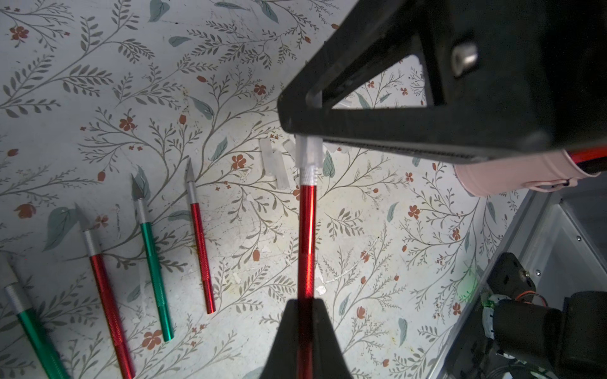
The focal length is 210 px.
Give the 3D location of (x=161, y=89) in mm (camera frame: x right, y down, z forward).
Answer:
(-146, -96, 218)

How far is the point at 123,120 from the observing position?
0.20 metres

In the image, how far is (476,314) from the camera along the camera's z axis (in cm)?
28.2

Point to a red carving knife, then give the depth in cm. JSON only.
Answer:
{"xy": [307, 236], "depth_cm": 9.0}

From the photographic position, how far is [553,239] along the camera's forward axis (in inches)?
14.89

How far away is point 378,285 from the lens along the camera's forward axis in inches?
9.88

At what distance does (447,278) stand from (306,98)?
1.042 ft

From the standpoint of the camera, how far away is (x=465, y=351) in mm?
260

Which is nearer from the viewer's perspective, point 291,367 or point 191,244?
point 291,367

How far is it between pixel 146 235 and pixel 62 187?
0.08 m

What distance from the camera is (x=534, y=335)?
0.775ft

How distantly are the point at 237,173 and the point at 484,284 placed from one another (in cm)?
36.9

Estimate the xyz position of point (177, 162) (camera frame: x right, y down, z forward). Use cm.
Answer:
(-12.3, -2.5, 20.9)

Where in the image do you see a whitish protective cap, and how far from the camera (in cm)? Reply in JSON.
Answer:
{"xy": [309, 154], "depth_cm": 8.9}

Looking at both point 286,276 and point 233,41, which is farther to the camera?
point 233,41

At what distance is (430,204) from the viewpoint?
0.30m

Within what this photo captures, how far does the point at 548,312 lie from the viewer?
242 mm

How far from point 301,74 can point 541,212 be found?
536 mm
